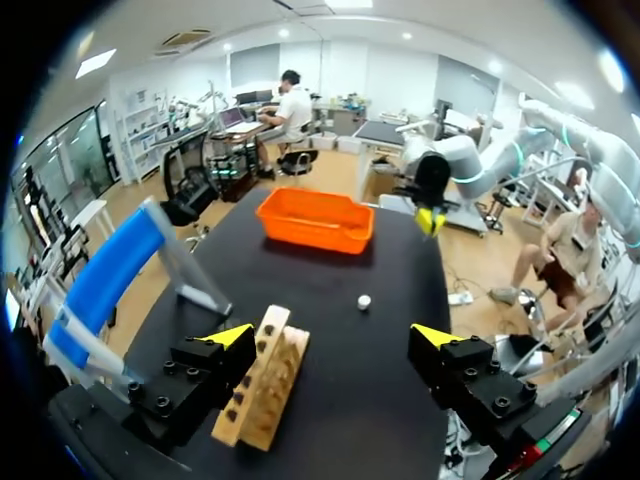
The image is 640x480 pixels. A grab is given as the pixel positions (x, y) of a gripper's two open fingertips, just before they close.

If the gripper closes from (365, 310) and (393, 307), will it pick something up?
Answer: No

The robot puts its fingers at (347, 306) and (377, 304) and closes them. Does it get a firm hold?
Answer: Yes

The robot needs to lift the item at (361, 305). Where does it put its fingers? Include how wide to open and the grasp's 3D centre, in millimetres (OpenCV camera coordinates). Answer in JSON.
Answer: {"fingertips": [[360, 294], [365, 316]], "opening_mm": 55, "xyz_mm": [68, 116, 436]}

